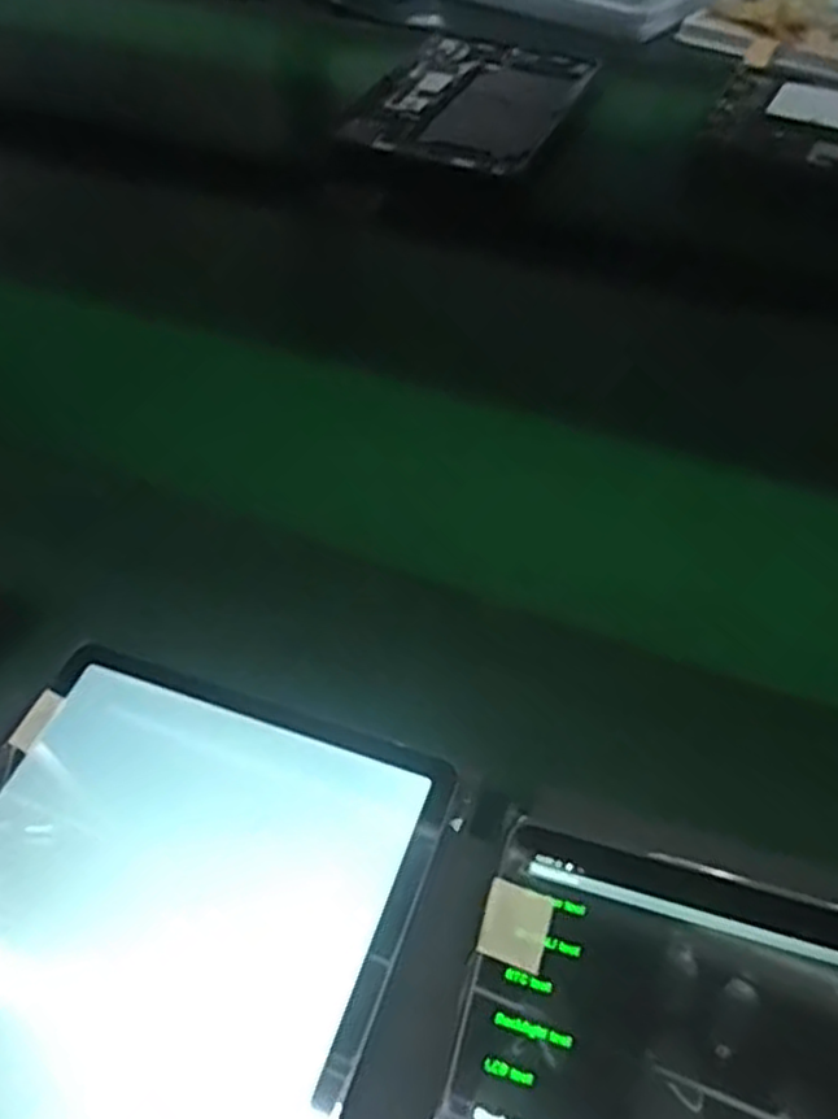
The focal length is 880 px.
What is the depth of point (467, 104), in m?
0.74
